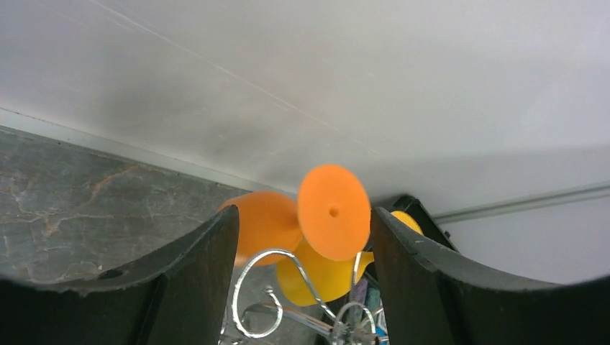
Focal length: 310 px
How far does the camera sit from the point at column 40, row 21 (inches)? Number only.
Answer:
11
Does the point at column 249, row 117 lie beyond 10 inches of the camera? Write 1 for yes and 0 for no.
Answer:
1
what depth is the point at column 84, row 111 at
[inches] Number only.
Answer:
16
The point at column 412, row 284 is how far from the camera (inches)? Number only.
Answer:
3
Find the depth of the point at column 108, row 226. [inches] Number only.
Answer:
17
9 inches — is the point at column 34, row 98 closer than that to the camera? Write 1 for yes and 0 for no.
Answer:
0
How far off is the point at column 34, row 98 from the point at column 40, row 21 (inches)? Number only.
Answer:
6
Based on this photo, what's the distance between the point at column 84, row 111 and the point at column 249, row 117 (inches)? Number only.
Answer:
8
